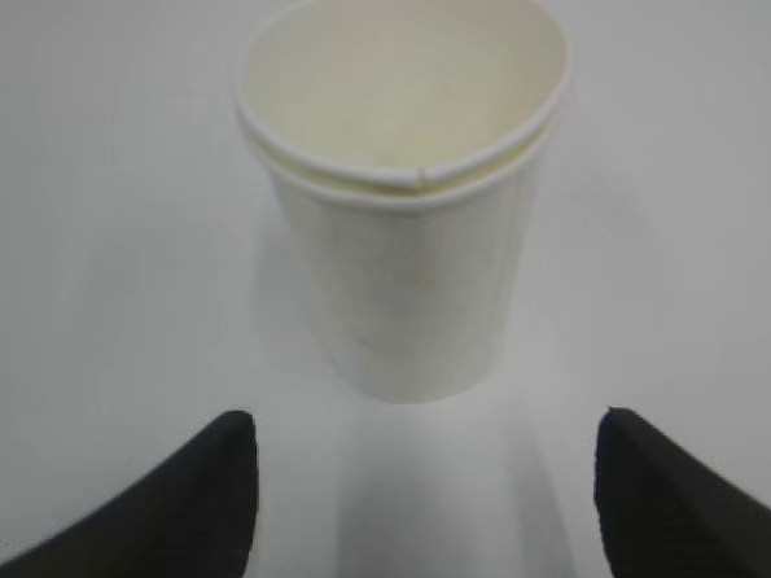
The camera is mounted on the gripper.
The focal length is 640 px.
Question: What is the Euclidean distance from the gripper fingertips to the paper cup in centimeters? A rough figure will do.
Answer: 9 centimeters

